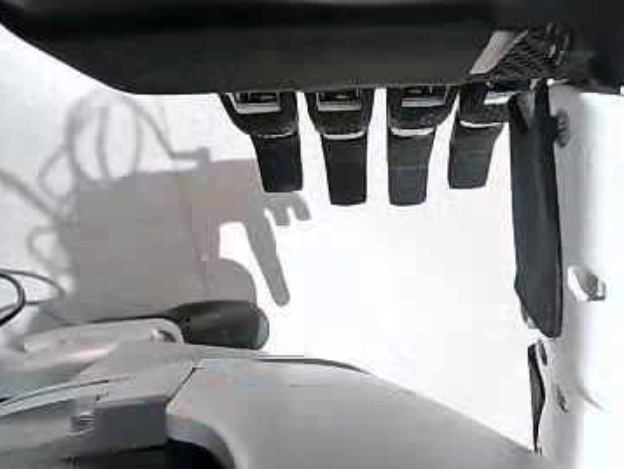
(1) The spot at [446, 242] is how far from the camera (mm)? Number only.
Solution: 455
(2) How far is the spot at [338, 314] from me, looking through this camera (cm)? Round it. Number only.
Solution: 46
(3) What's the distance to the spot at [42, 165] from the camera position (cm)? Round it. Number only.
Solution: 43
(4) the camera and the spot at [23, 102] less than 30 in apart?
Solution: yes
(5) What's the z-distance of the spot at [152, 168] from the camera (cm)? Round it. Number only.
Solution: 44
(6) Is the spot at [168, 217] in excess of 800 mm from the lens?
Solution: no
